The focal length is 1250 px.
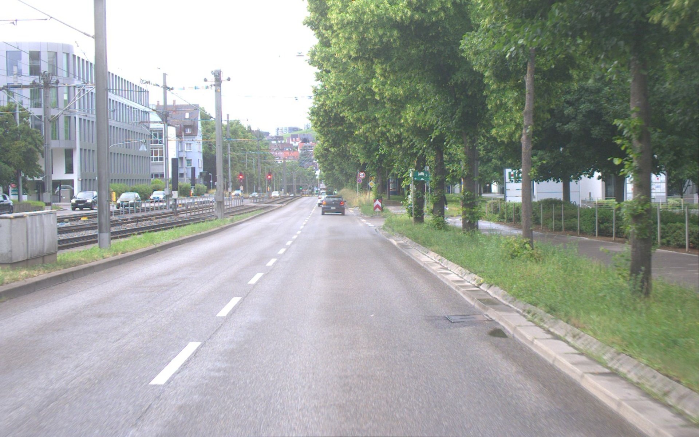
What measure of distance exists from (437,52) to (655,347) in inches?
897

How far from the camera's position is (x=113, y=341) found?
13.1 m

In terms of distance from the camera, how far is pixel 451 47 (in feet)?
102

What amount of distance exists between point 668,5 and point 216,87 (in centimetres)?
5092

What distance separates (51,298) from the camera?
60.1 ft

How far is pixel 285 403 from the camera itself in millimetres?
9275

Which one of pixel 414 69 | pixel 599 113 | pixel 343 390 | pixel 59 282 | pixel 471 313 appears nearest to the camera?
pixel 343 390

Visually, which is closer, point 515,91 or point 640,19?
point 640,19

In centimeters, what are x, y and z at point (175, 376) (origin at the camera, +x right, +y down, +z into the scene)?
(-145, 136, 1054)

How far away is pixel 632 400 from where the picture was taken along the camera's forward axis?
881 centimetres

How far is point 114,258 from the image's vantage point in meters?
27.5

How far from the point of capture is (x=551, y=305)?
13846mm

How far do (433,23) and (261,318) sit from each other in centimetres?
1652

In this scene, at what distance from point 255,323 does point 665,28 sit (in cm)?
591

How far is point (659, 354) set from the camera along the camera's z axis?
10.1 meters

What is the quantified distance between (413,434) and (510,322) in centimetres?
700

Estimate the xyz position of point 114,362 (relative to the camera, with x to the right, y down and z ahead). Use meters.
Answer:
(-2.13, 1.34, 11.40)

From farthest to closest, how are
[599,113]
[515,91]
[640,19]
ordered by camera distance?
[599,113] → [515,91] → [640,19]

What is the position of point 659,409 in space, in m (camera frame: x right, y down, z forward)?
(2.10, 1.30, 8.39)

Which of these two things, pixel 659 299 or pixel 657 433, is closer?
pixel 657 433

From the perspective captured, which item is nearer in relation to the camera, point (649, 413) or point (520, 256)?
point (649, 413)

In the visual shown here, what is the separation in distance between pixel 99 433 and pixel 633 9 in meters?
8.24

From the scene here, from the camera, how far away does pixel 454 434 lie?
8004 millimetres
